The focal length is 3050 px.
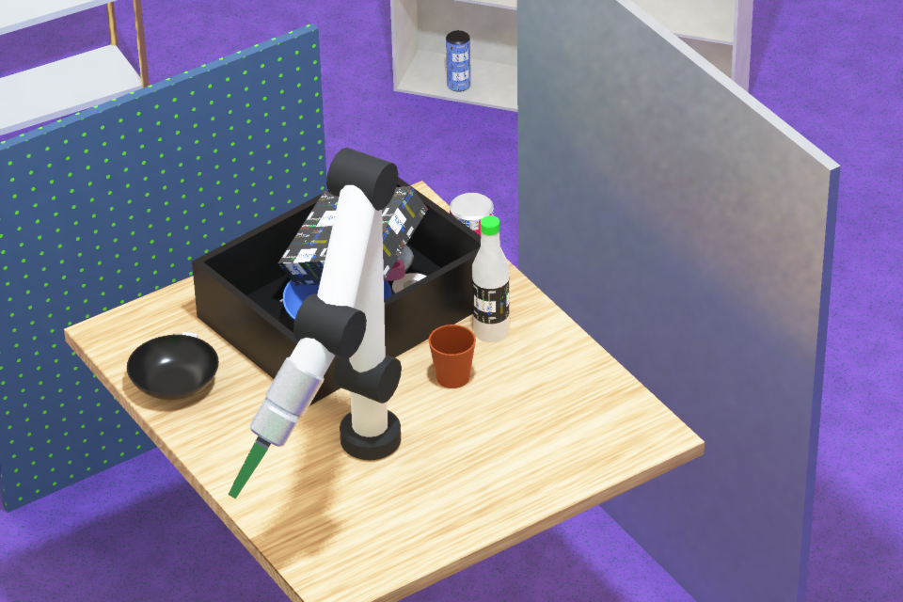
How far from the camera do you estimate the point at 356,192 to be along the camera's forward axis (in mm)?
4501

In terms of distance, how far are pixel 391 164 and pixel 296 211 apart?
0.638m

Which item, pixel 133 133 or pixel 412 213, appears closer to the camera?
pixel 412 213

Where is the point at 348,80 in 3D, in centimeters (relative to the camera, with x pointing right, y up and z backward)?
(-23.0, 49.3, -682.2)

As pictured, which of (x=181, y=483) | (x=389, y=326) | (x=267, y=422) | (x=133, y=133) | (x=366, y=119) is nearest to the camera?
(x=267, y=422)

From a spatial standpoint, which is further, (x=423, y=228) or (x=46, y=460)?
(x=46, y=460)

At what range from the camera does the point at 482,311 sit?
5007mm

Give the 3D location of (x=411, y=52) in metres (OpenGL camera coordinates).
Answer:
(-0.090, 0.558, -6.844)

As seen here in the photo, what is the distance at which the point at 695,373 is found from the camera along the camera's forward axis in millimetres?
5241

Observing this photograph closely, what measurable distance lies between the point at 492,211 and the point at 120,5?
216.2cm

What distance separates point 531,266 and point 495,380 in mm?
685

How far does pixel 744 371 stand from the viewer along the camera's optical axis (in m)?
5.093

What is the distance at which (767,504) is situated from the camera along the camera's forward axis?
5197 millimetres

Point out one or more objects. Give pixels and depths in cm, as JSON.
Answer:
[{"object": "cup", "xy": [452, 355], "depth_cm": 489.8}]

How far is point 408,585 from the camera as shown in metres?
4.624

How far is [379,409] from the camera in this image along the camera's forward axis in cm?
479.1

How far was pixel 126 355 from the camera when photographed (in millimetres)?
5037

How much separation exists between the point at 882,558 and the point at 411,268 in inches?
43.55
